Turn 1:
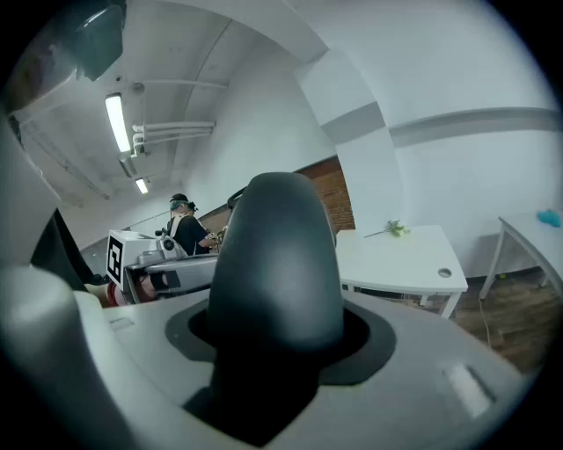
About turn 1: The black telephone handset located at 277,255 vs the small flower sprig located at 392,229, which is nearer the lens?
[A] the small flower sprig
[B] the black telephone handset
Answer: [B] the black telephone handset
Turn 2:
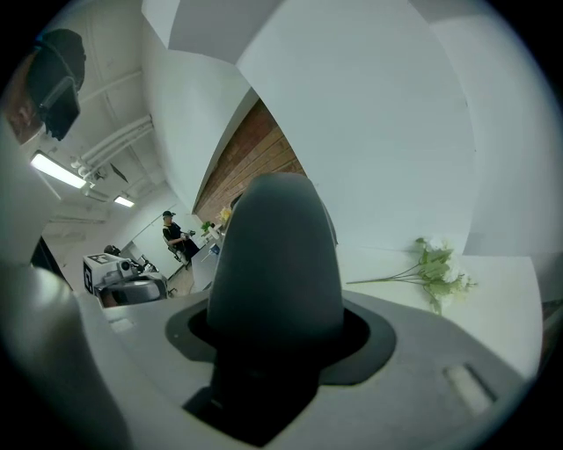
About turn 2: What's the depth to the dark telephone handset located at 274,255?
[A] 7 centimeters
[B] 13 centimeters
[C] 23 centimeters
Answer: [A] 7 centimeters
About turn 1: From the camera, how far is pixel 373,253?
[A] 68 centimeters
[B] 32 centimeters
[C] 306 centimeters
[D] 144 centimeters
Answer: [A] 68 centimeters
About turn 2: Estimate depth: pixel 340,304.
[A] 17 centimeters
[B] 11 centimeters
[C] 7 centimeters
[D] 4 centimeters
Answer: [C] 7 centimeters
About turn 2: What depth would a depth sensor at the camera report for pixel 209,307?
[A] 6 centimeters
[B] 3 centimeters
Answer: [A] 6 centimeters
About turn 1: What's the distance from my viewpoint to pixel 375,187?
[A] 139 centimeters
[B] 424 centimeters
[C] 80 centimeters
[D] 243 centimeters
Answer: [C] 80 centimeters
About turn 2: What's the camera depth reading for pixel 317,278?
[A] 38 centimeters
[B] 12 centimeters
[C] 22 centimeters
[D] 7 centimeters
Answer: [D] 7 centimeters
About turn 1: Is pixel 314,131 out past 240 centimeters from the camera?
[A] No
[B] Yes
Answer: [A] No
